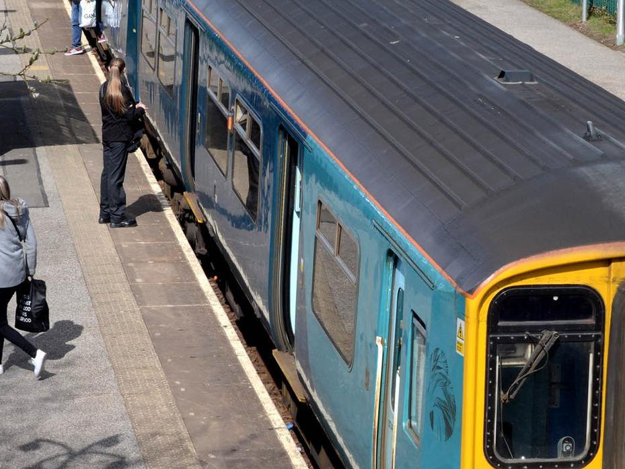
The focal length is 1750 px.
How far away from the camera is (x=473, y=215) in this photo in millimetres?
8044

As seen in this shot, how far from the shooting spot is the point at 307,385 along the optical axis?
36.9ft

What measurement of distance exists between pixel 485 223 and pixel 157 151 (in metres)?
12.4

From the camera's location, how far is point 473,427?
292 inches

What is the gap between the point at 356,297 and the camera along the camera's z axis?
9.65 metres

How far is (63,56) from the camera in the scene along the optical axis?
87.7ft

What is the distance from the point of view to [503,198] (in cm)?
806

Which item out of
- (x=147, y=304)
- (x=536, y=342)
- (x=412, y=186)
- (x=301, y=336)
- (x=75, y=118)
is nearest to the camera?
(x=536, y=342)

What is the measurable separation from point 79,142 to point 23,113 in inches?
65.9

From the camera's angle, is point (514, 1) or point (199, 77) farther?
point (514, 1)

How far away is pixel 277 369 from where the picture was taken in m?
14.6

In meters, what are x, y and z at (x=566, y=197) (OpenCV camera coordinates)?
(1.14, -0.17, 7.83)

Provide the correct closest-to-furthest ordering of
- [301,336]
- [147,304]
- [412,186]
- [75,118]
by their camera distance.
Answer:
[412,186] → [301,336] → [147,304] → [75,118]

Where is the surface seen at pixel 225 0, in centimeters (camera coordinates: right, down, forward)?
(-74, -199, 1496)

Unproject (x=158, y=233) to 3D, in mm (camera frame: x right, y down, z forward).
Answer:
(-1561, -13, 17917)

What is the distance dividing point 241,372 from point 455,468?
6.34 m

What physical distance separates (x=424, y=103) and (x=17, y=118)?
43.6ft

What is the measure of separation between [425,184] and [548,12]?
25128mm

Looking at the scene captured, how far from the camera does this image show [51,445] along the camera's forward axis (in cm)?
1238

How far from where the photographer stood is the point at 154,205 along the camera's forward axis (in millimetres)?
18962

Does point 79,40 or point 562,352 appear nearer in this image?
point 562,352

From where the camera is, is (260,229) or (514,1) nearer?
(260,229)

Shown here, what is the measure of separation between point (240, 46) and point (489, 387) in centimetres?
661
